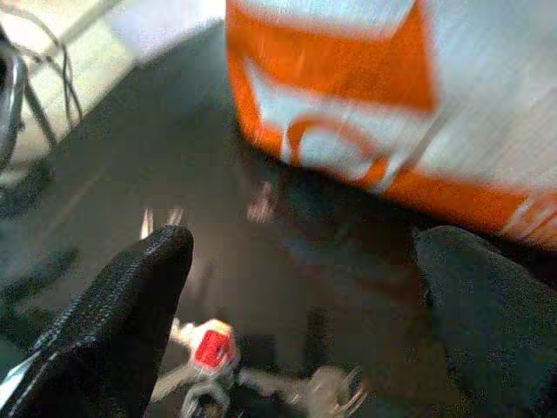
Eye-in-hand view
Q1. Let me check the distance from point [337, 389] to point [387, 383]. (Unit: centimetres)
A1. 2.4

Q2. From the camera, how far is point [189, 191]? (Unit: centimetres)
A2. 19.6

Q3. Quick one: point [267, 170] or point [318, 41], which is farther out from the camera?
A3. point [267, 170]

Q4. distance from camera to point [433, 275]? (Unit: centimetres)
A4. 9.2

